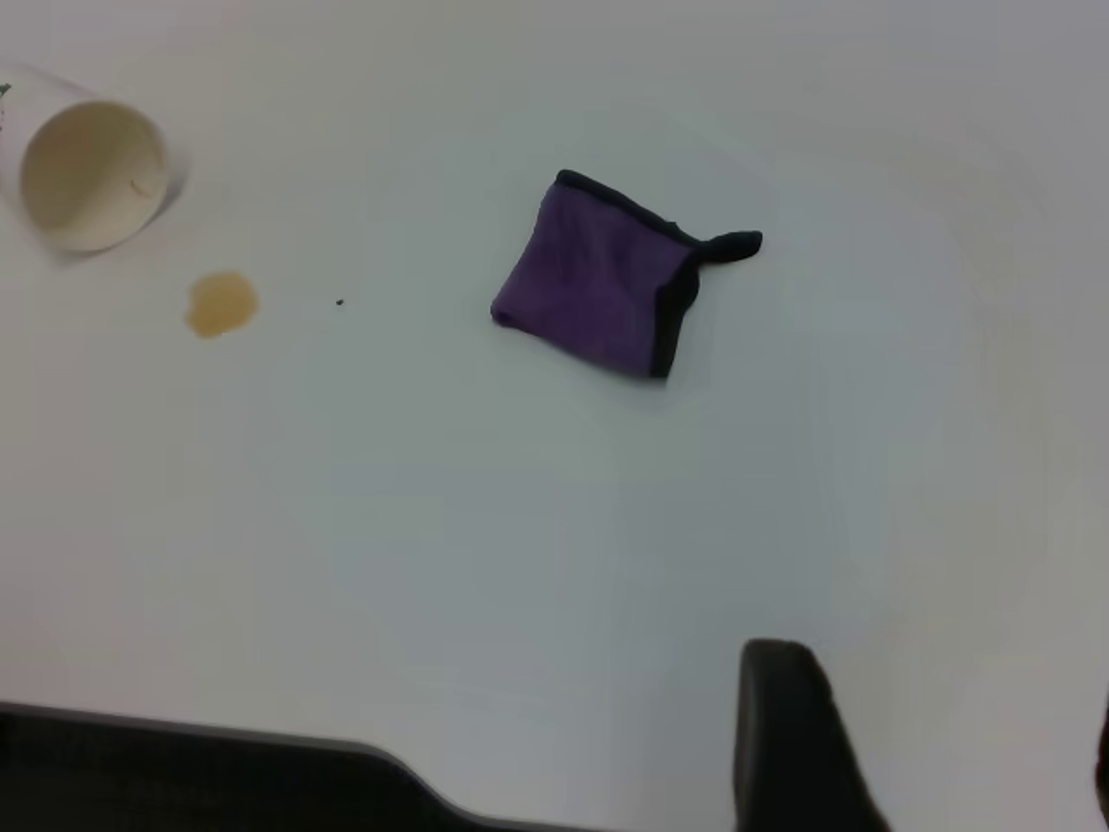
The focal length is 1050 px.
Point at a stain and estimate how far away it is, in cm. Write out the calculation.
Position in the image: (220, 299)
Endpoints: (185, 320), (252, 286)
Apparent size = √((252 − 185)² + (320 − 286)²) = 75 px
Physical size ≈ 4.1 cm
Depth = focal length × physical size ÷ apparent size = 1050 × 4.1 ÷ 75 = 57.4 cm
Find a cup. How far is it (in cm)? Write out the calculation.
Position in the image: (82, 156)
Endpoints: (84, 91), (84, 250)
Apparent size = 250 − 91 = 159 px
Physical size ≈ 8.8 cm
Depth = focal length × physical size ÷ apparent size = 1050 × 8.8 ÷ 159 = 58.1 cm
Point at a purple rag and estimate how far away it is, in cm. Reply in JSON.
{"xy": [602, 285], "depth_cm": 59.6}
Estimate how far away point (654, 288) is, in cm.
59.6
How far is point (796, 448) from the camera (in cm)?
55.4
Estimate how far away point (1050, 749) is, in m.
0.477
